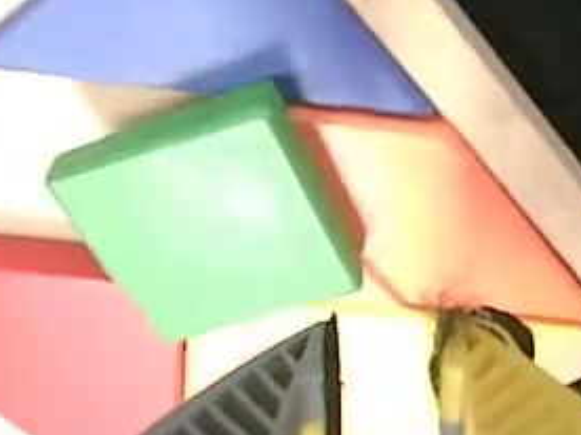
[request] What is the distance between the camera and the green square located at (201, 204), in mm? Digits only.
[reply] 135
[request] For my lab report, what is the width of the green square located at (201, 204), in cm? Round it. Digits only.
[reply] 4
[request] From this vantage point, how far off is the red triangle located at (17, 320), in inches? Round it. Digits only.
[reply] 6
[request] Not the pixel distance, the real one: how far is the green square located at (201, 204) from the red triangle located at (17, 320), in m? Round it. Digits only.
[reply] 0.05
